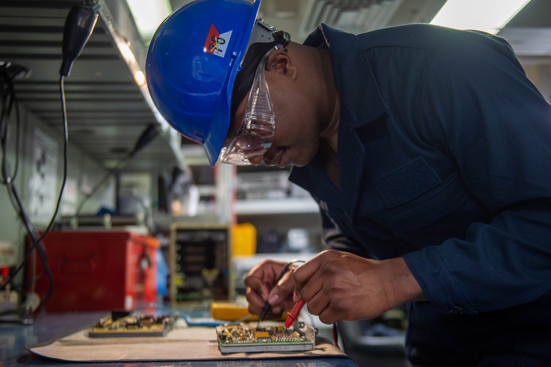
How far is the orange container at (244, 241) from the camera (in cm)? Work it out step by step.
Opposite edges: (244, 223), (244, 256)
Actual size ≈ 25.3 cm
Size in the image = 256 - 223 = 33 px
Focal length ≈ 420 px
Depth = focal length * actual size / size in the image = 420 * 25.3 / 33 = 322.0 cm
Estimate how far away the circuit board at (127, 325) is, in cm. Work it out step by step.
Opposite edges: (92, 327), (174, 326)
Actual size ≈ 19.2 cm
Size in the image = sqrt((174 - 92)^2 + (327 - 326)^2) = 82 px
Depth = focal length * actual size / size in the image = 420 * 19.2 / 82 = 98.3 cm
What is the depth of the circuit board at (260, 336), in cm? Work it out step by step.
Opposite edges: (217, 339), (316, 336)
Actual size ≈ 18.4 cm
Size in the image = sqrt((316 - 217)^2 + (339 - 336)^2) = 99 px
Depth = focal length * actual size / size in the image = 420 * 18.4 / 99 = 78.1 cm
